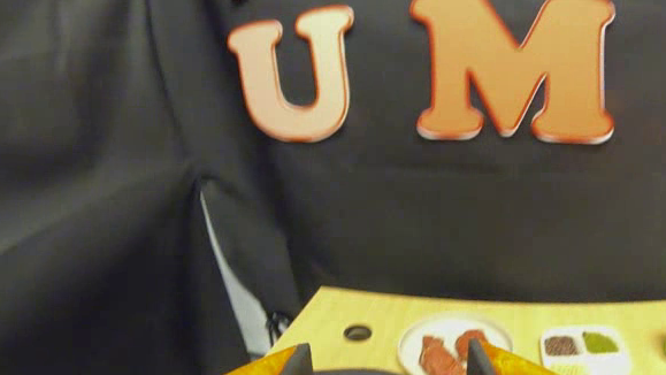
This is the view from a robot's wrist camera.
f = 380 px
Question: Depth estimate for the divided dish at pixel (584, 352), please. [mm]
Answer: 449 millimetres

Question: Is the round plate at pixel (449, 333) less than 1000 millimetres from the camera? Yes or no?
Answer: yes

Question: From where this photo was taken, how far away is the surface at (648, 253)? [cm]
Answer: 54.9 centimetres

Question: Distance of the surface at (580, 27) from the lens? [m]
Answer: 0.461 metres

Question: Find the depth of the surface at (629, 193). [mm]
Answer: 525 millimetres

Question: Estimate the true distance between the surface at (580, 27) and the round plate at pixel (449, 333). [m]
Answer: 0.645 metres

